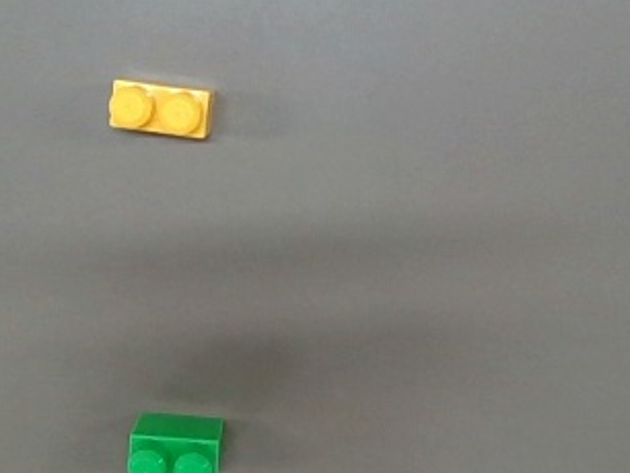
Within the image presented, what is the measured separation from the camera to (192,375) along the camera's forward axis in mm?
594

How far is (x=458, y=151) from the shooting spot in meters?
0.560

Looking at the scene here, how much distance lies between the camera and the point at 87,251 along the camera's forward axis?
0.570m

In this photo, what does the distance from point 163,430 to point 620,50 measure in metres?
0.415

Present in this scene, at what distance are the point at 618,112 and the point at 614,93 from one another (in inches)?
0.53

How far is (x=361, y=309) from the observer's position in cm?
58.5

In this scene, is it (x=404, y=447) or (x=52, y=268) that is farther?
(x=404, y=447)

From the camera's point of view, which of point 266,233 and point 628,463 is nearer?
point 266,233

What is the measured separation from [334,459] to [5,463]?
0.250 m

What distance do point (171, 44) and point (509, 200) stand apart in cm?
26.0

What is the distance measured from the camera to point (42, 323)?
22.91 inches

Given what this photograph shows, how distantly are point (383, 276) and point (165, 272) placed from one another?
157mm

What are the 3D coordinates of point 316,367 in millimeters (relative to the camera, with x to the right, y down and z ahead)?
(0, 96, 595)

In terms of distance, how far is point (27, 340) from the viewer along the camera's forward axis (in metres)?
0.585

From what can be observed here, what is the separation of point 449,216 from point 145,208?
21.6 cm

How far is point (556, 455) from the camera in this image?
616 mm

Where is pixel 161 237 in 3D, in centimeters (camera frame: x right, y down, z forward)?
(-11.0, 0.0, 56.9)

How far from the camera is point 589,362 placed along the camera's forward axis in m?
0.600

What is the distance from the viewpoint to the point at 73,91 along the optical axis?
21.40 inches

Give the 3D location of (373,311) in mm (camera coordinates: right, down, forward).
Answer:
(42, 54, 586)

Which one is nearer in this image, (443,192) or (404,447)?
(443,192)
